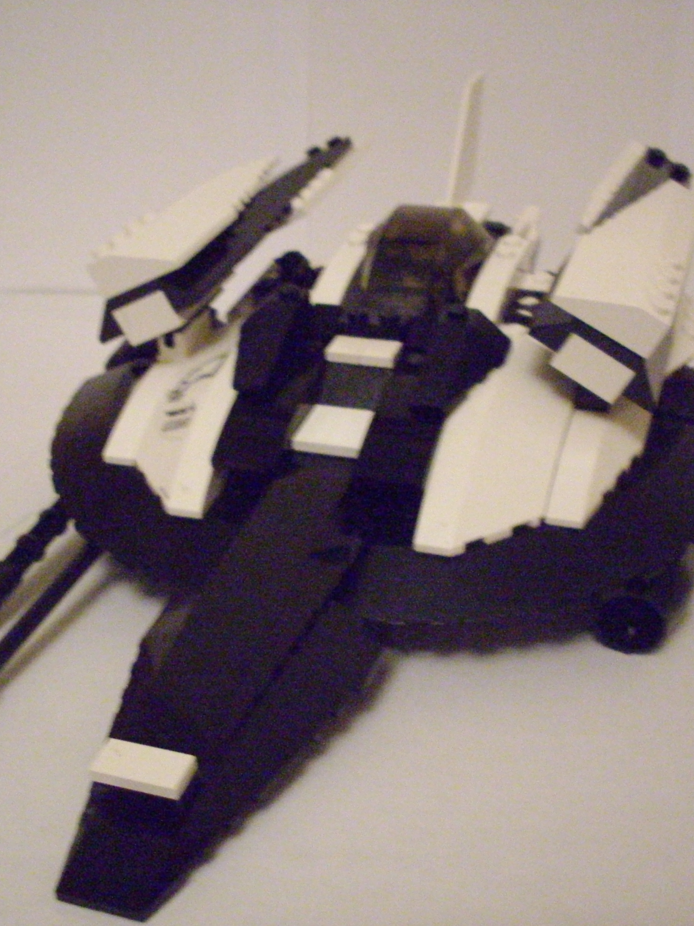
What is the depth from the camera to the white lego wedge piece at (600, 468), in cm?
30.9
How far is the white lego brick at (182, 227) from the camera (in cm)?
34.9
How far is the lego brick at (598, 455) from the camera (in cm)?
30.9
